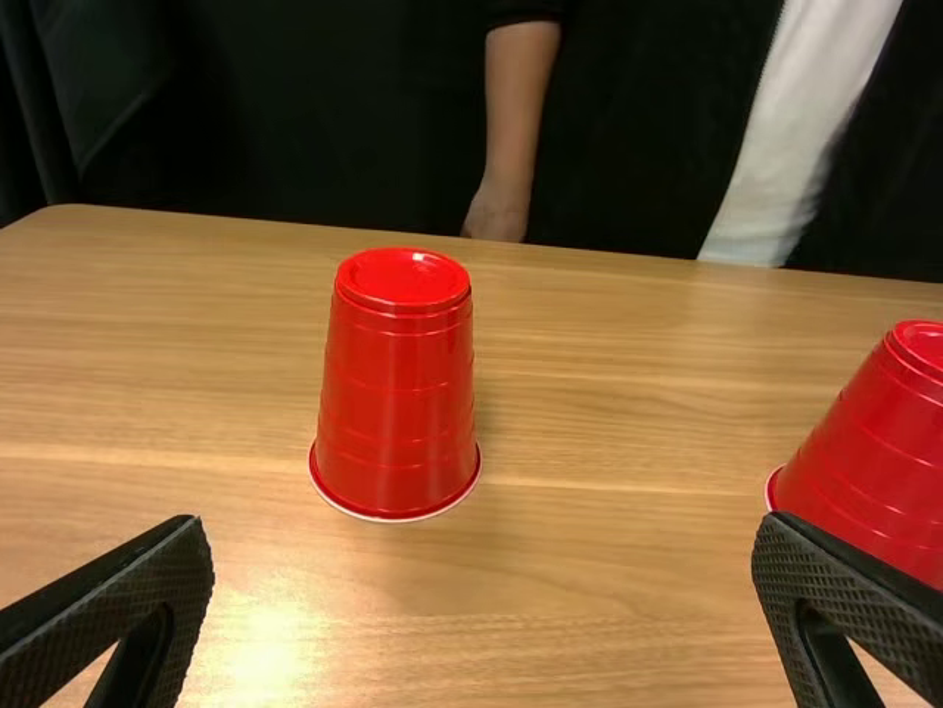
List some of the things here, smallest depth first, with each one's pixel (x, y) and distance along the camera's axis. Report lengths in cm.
1. red plastic cup: [870, 474], 26.9 cm
2. red plastic cup: [395, 440], 27.1 cm

